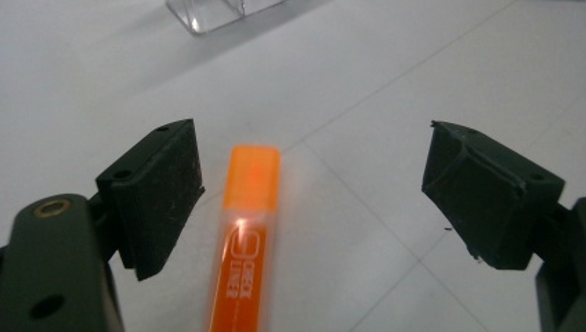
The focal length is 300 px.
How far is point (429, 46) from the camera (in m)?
0.23
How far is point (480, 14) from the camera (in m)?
0.26
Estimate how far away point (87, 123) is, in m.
0.18
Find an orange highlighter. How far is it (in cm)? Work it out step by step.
Pixel: (238, 292)
Opposite edges: (220, 237), (272, 242)
Size in the image = √((272 - 220)² + (242 - 237)²) = 52 px
True size ≈ 2.3 cm
Depth = focal length × true size / size in the image = 300 × 2.3 / 52 = 13.3 cm
